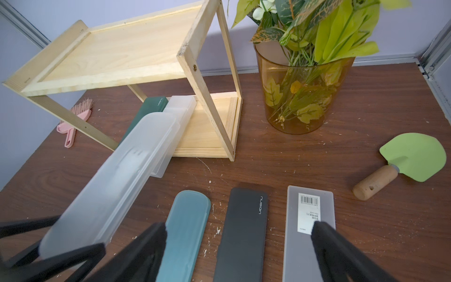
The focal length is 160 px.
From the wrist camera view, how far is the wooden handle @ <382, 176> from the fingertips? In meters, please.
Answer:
0.290 m
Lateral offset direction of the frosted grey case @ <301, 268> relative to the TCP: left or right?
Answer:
right
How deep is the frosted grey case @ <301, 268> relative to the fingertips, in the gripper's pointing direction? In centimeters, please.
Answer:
6.2 cm
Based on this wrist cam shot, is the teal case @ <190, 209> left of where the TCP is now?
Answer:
yes
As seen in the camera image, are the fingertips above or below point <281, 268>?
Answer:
above
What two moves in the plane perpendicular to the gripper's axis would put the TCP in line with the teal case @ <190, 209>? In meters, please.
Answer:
0.081 m to the left, then 0.160 m down
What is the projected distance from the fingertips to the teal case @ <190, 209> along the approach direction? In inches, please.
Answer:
6.1 in
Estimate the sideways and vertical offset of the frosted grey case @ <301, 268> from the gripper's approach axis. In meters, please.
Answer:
0.097 m to the right, then 0.159 m down
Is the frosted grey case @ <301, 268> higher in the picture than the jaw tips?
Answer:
no
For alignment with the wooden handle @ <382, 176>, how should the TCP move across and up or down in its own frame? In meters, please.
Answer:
0.242 m to the right, then 0.073 m down
